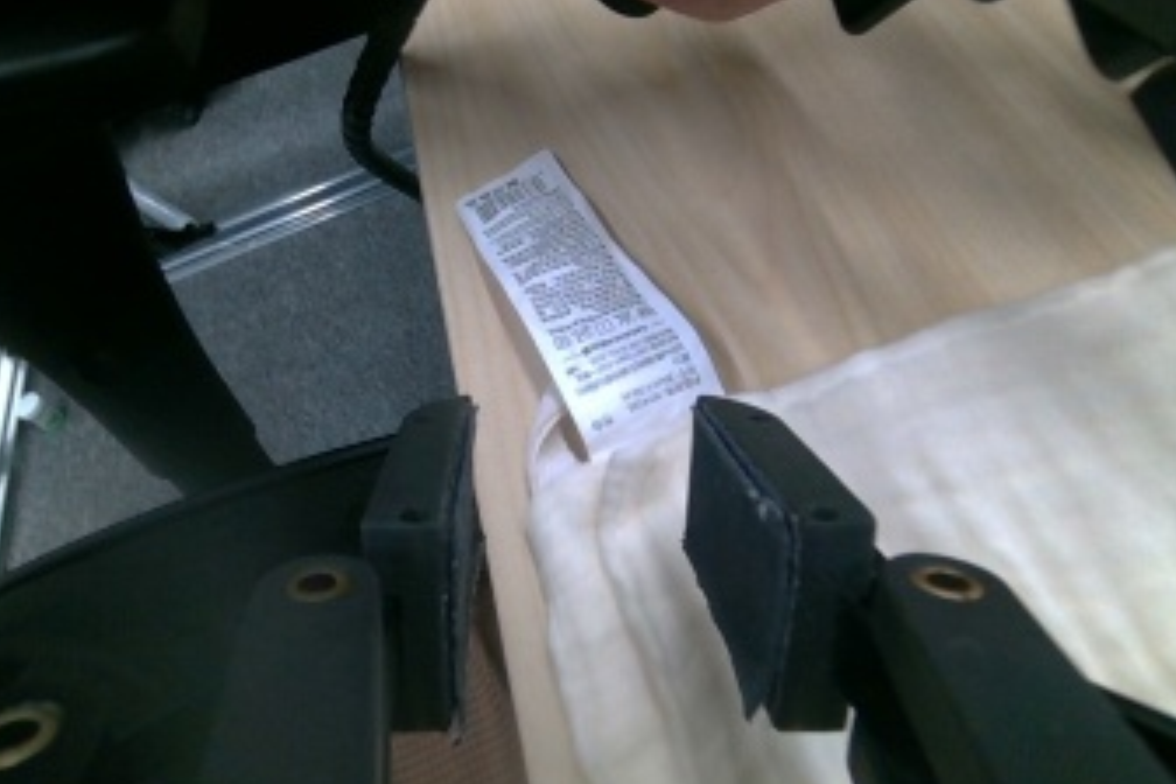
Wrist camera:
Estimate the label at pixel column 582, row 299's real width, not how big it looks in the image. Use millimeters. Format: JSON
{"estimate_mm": 29}
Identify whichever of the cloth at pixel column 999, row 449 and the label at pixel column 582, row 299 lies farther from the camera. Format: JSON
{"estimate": "label"}
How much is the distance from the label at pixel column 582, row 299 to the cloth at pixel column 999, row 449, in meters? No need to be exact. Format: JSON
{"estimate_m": 0.09}
